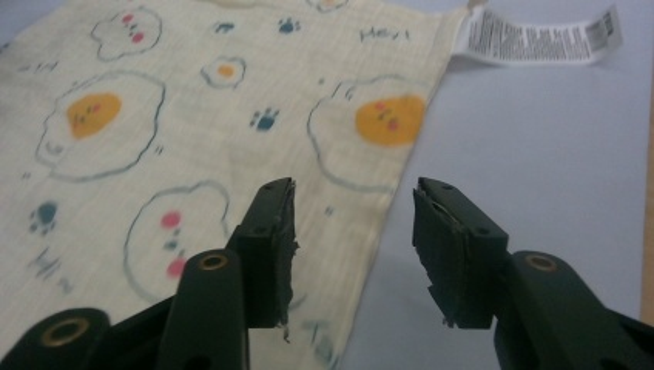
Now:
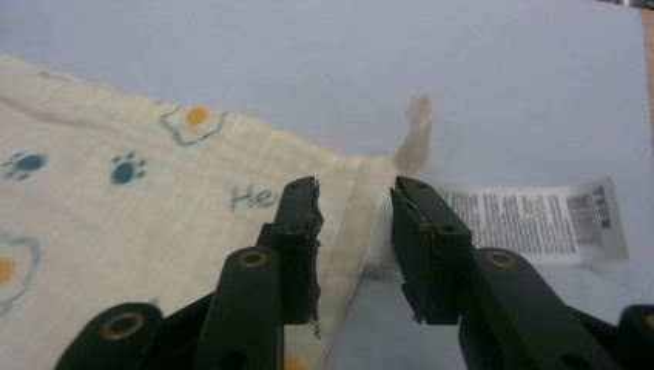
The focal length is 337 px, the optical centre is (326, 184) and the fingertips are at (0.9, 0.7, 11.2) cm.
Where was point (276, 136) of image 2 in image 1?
[384, 5]
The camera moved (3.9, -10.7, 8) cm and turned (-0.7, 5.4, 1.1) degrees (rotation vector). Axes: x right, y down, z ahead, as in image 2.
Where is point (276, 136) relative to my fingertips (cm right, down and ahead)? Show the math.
In image 1: (384, 5)
Lens distortion: small
With the camera's turn undone = (384, 5) rotated by (0.7, -5.4, -1.1) degrees = (349, 1)
Disparity in y = 1 − 136 = -135 px
Pixels from centre = 1 − 184 = -183 px
Depth = (focal length × move down − pixels from centre × move ahead) ÷ disparity = (337 × (-10.7) − (-183) × 8) ÷ (-135) = (-3605.9 − (-1464)) ÷ (-135) = -2141.9 ÷ (-135) = 15.9 cm
Right of the camera = (x − centre x) × depth ÷ focal length = (276 − 326) × 15.9 ÷ 337 = -2.4 cm
Down from the camera = (y − centre y) × depth ÷ focal length = (136 − 184) × 15.9 ÷ 337 = -2.3 cm
From the fingertips = (right, down, depth) − fingertips = (-2.4, -2.3, 15.9) − (0.9, 0.7, 11.2) = (-3.3, -3.0, 4.7) cm
Between the fingers? no
